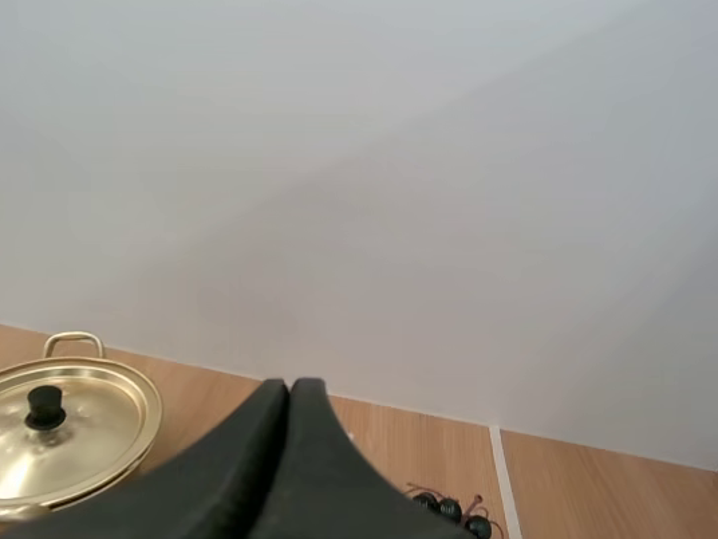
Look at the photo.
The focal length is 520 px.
1. Distance from camera to the pot near column 36, row 431: does it exceed 97cm?
No.
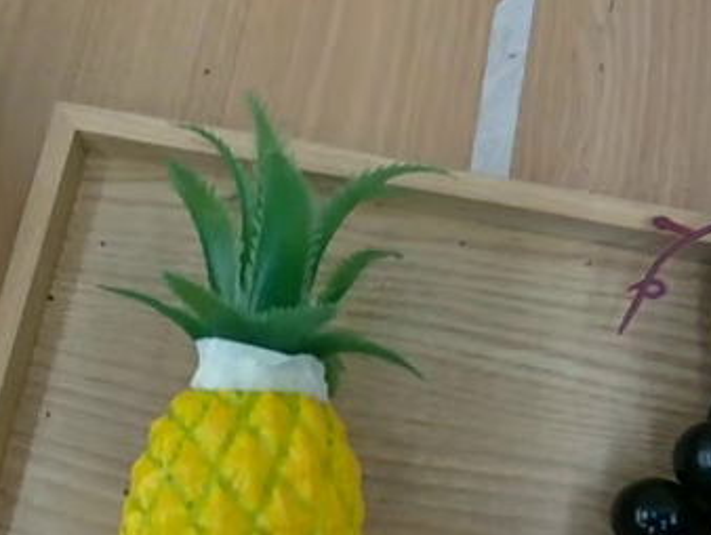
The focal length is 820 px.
2. Distance from camera to the spiky green crown near column 263, row 258: does it exceed 42cm?
No.
